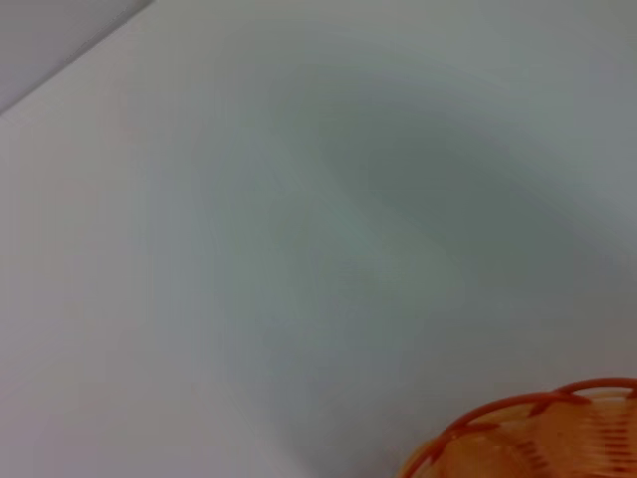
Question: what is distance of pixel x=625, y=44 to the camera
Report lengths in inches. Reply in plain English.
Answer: Maybe 12.5 in.

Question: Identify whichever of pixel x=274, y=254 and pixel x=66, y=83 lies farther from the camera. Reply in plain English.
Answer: That would be pixel x=66, y=83.

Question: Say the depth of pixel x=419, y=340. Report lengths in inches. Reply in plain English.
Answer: Somewhere near 9.8 in.

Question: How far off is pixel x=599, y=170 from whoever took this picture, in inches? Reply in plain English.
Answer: About 11.1 in from the camera.

